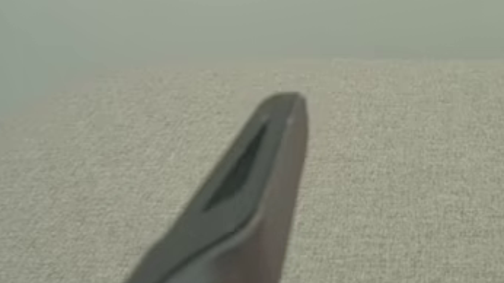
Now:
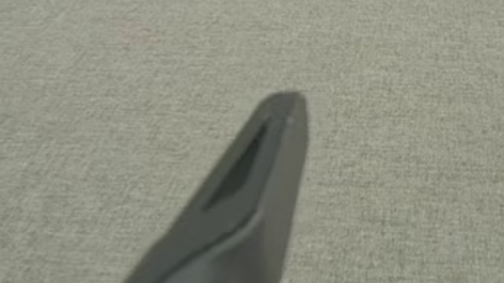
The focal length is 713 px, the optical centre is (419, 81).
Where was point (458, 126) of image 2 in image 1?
out of view
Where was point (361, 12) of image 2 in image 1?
[429, 143]
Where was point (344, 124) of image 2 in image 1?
[427, 246]
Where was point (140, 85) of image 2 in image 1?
hidden
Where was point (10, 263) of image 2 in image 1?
out of view
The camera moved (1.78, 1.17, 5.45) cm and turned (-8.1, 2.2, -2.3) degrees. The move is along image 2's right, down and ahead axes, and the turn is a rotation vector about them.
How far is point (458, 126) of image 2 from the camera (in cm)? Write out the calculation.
Same point in image 1: out of view, so can't triangulate
Depth by eye ≈ 27.8 cm
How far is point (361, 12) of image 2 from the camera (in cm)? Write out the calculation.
Same point in image 1: (429, 143)
Lens distortion: small
Without the rotation = (429, 143) rotated by (8.1, -2.2, 2.3) degrees = (401, 42)
Disparity in x = 401 − 361 = 40 px
Pixels from centre = 401 − 419 = -18 px
Depth = (focal length × move right − pixels from centre × move ahead) / disparity = (713 × 1.78 − (-18) × 5.45) / 40 = (1269.14 − (-98.1)) / 40 = 1367.24 / 40 = 34.2 cm
